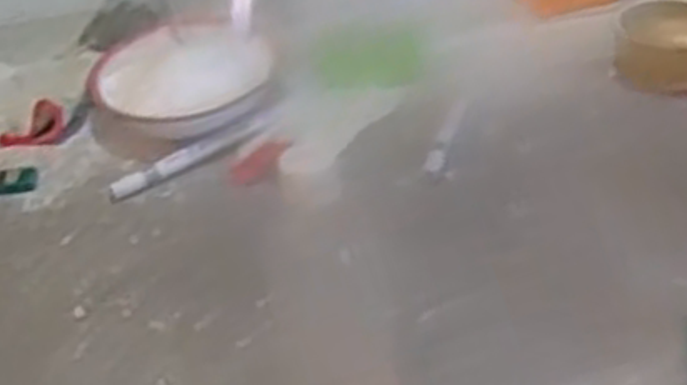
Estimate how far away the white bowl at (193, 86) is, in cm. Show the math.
Edge pixels: (104, 109), (266, 38)
Actual size ≈ 15.8 cm
Apparent size = sqrt((266 - 104)^2 + (109 - 38)^2) = 177 px
Focal length ≈ 1150 px
Distance from the camera = focal length * actual size / apparent size = 1150 * 15.8 / 177 = 102.7 cm
